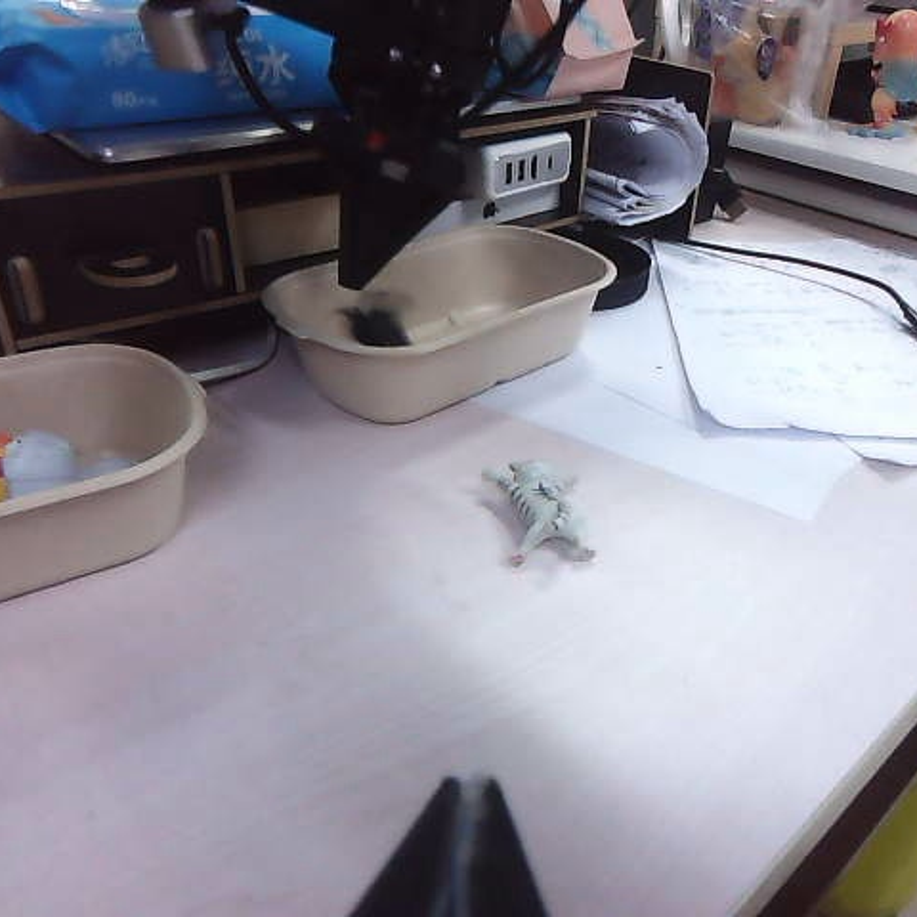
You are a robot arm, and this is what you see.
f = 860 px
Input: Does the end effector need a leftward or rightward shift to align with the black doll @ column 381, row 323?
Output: Left.
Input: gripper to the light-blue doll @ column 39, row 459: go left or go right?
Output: Left.
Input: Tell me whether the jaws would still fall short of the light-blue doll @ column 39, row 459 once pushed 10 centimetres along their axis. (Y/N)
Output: Y.
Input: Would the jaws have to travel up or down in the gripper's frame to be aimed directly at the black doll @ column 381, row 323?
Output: Down.
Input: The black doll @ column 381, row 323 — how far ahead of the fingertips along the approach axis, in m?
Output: 0.398 metres.
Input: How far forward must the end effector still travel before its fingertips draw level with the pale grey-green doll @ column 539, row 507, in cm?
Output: 23.4 centimetres.
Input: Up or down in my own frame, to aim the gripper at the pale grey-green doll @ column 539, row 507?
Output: Down.
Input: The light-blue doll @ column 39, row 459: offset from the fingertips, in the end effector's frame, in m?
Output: Left: 0.183 metres / down: 0.075 metres / forward: 0.213 metres.
